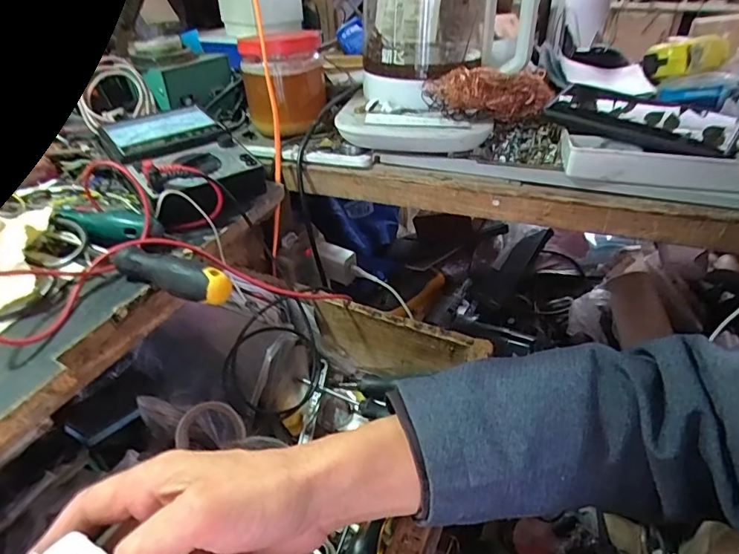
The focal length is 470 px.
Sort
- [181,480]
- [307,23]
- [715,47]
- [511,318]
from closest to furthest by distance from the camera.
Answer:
[181,480] → [715,47] → [511,318] → [307,23]

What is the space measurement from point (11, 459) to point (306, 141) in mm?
397

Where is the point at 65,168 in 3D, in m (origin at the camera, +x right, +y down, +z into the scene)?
(-0.317, -0.114, 0.494)

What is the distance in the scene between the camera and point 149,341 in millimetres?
478

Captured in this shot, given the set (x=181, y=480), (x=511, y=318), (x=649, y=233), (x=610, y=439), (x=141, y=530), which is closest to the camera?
(x=141, y=530)

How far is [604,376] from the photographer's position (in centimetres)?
30.8

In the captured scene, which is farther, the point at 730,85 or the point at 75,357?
the point at 730,85

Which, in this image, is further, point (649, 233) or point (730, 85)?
point (730, 85)

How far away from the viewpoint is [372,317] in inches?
17.93

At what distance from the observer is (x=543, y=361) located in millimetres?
319

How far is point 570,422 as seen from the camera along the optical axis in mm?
287

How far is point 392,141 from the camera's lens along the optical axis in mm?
481

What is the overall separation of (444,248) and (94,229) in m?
0.65

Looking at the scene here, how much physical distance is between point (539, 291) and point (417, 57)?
1.521 ft

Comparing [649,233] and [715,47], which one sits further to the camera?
[715,47]

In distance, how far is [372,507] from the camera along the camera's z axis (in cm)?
26.9

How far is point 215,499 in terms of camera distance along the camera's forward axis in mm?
221

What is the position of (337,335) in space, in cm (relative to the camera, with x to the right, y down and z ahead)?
(-3.3, 6.0, 48.9)

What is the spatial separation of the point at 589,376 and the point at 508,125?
0.960ft

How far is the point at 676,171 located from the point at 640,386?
0.687 ft

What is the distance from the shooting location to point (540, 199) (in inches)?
17.26

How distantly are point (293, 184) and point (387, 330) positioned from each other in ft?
0.66

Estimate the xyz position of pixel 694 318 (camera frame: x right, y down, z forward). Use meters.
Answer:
(0.468, 0.059, 0.683)
